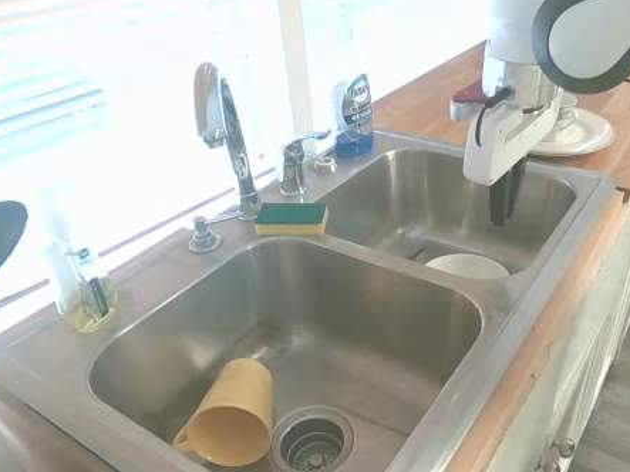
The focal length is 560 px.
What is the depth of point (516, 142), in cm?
66.5
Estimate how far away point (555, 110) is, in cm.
74.0
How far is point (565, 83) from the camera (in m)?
0.52
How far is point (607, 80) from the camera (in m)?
0.50
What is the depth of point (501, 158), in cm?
63.8
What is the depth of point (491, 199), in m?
0.72
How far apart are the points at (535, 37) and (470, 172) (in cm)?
16.5
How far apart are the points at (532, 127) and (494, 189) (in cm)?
8.9
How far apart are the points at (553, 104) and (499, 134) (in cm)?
16.3
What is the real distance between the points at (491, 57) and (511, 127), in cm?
8.1
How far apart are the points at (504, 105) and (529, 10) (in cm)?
10.3
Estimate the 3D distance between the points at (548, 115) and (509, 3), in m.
0.19
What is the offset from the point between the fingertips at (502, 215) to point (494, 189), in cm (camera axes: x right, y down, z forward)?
-2.1, -3.0, -5.0
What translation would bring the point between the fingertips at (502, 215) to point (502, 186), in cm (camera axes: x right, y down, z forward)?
-1.2, -3.2, -6.1
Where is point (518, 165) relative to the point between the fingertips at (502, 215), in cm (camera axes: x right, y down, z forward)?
1.4, -6.3, -3.4
